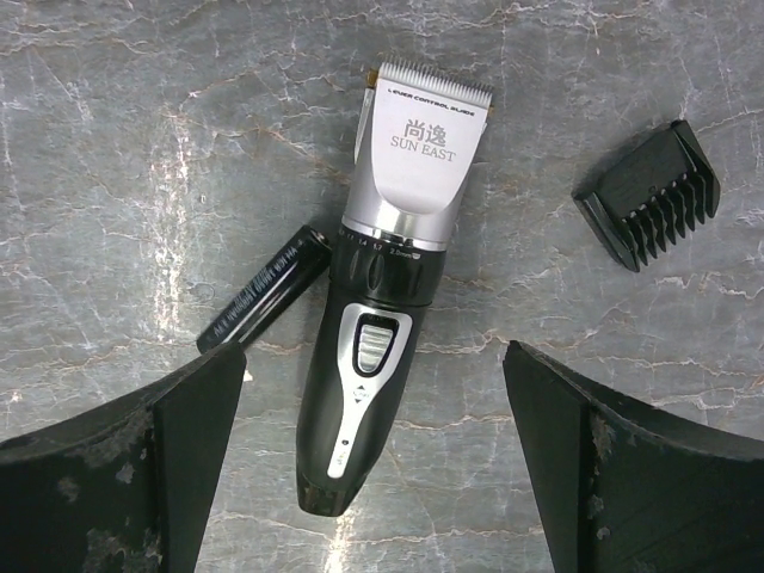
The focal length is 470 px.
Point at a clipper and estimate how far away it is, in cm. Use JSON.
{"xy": [423, 118], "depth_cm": 15.3}
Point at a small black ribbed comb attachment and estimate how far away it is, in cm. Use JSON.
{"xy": [661, 191], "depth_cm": 18.6}
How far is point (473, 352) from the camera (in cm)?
21.1
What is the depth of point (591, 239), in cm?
20.0
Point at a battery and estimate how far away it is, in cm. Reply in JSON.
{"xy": [301, 262], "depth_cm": 17.7}
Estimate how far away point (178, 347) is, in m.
0.200
